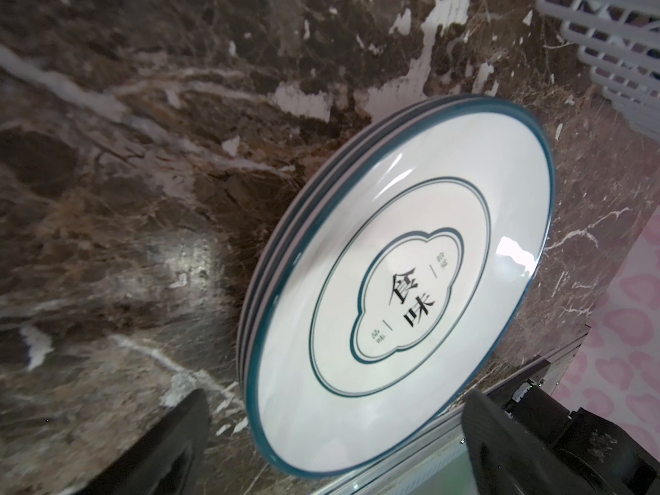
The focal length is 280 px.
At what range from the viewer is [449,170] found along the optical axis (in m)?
0.127

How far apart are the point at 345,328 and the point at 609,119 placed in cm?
30.1

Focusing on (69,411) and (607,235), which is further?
(607,235)

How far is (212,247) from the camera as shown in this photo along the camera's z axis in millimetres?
110

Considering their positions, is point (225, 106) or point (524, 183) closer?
point (225, 106)

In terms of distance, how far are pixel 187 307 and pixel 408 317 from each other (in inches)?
4.86

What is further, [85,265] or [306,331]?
[306,331]

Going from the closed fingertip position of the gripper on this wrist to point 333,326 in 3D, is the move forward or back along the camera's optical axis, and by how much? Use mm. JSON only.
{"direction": "forward", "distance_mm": 40}

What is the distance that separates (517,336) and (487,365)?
5.7 centimetres

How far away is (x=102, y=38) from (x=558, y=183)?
31.0cm

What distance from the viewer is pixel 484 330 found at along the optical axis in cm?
21.1

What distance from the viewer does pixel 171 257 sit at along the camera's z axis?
0.104m

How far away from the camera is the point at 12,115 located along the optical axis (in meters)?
0.072

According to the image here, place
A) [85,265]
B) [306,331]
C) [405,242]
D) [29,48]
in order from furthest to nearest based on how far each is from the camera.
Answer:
[405,242], [306,331], [85,265], [29,48]

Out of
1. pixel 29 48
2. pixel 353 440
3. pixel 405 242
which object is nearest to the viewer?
pixel 29 48

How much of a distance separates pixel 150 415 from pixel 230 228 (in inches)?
3.54

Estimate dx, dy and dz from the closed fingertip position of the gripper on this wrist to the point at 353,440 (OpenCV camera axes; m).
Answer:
(0.012, 0.059, 0.073)

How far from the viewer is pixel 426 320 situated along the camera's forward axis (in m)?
0.183

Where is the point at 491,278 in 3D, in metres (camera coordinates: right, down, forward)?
(0.115, 0.021, 0.195)

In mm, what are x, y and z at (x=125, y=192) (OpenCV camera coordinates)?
(-65, -17, 89)

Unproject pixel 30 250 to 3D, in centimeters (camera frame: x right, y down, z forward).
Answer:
(-8.9, 0.1, 8.4)

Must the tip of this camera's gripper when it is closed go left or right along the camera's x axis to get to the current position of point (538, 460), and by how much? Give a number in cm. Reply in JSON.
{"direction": "right", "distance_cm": 4.8}

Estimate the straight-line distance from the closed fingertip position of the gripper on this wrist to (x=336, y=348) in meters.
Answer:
0.048

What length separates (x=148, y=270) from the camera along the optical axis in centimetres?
10.2

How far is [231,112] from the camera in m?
0.095

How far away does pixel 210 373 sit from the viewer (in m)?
0.134
